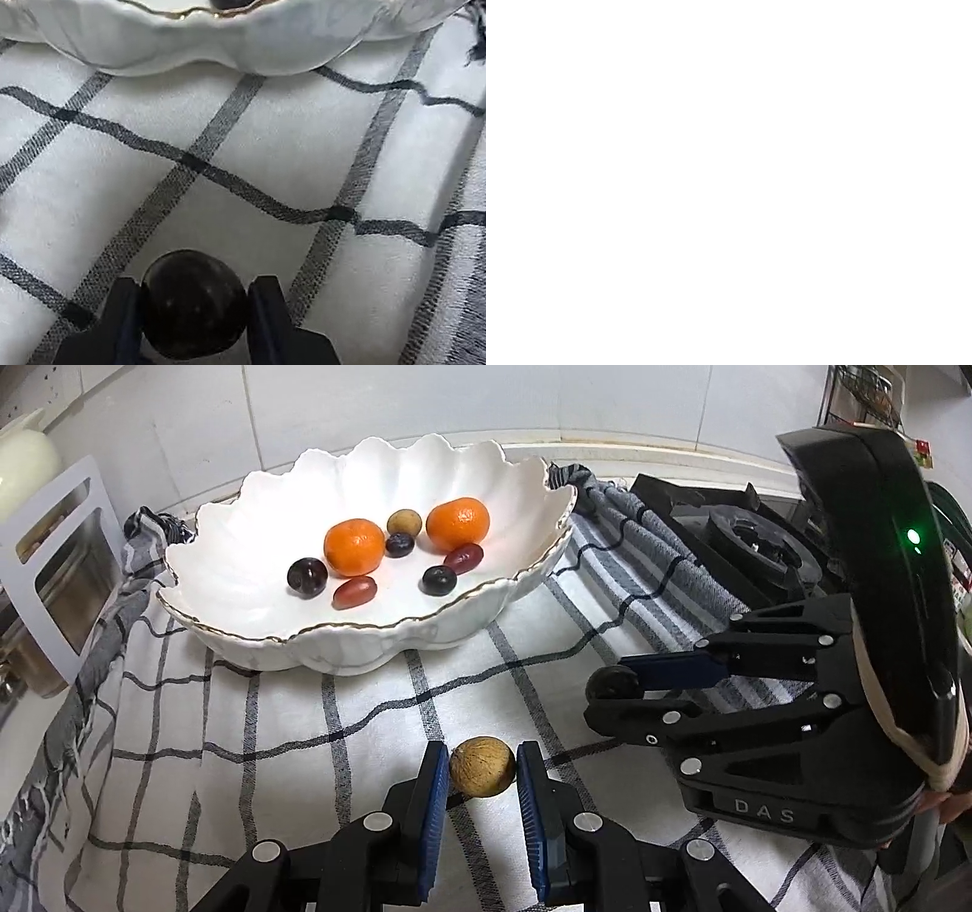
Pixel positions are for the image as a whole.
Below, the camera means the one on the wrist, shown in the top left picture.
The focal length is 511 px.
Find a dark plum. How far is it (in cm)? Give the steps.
Pixel: (192, 303)
Edges: (185, 249), (201, 356)
Apparent size = sqrt((201 - 185)^2 + (356 - 249)^2) = 108 px
Physical size: about 2.5 cm
Distance from the camera = focal length * physical size / apparent size = 511 * 2.5 / 108 = 11.8 cm
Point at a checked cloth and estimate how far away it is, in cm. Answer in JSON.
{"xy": [186, 148], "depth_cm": 17.3}
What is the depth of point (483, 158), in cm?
14.6
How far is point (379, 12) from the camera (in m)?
0.124
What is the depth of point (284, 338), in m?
0.094
